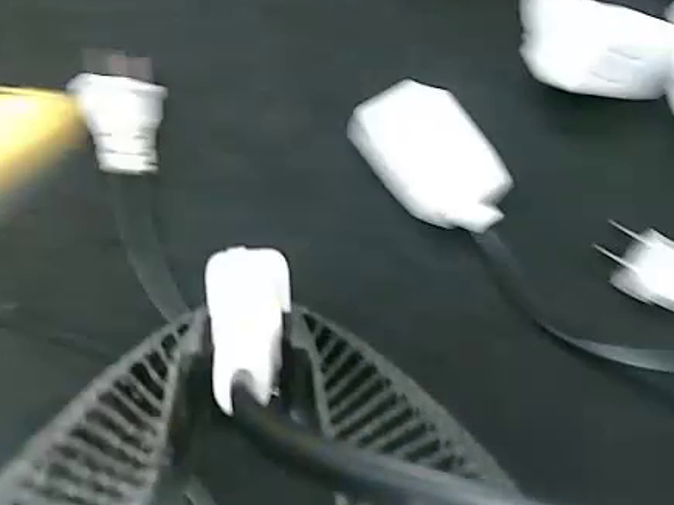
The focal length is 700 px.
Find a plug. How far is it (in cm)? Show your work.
Pixel: (118, 99)
Endpoints: (90, 128), (164, 98)
Size in the image = √((164 - 90)² + (128 - 98)²) = 80 px
Actual size ≈ 3.2 cm
Depth = focal length · actual size / size in the image = 700 · 3.2 / 80 = 28.0 cm
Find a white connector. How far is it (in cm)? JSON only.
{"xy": [659, 273], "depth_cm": 25.8}
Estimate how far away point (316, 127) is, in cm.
28.9
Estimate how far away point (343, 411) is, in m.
0.104
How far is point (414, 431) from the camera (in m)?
0.098
